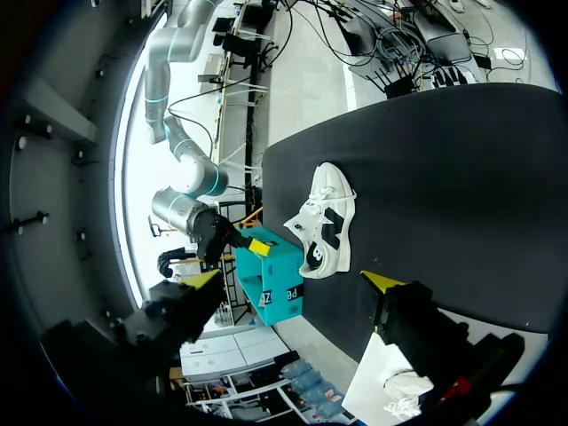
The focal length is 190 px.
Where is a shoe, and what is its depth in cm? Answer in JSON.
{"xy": [320, 225], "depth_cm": 41.4}
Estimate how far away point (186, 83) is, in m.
2.550
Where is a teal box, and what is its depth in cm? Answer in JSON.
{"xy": [271, 280], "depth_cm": 58.2}
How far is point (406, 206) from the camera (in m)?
0.306
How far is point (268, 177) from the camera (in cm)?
87.7
